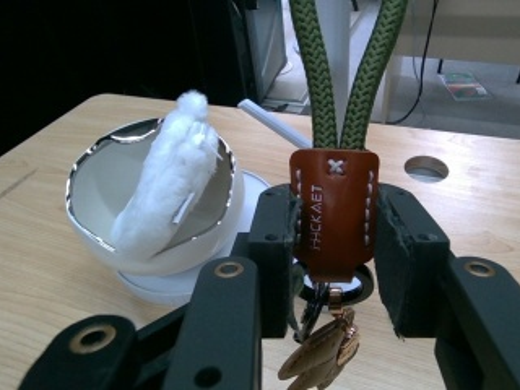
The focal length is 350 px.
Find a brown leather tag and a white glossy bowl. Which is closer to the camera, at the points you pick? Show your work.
Brown leather tag: at (332, 173), depth ≈ 8.1 cm
White glossy bowl: at (106, 171), depth ≈ 30.8 cm
Compare the depths: 8.1 < 30.8
Closer to the camera: brown leather tag
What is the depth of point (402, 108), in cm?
168.9
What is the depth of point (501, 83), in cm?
185.3
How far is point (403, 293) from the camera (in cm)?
7.3
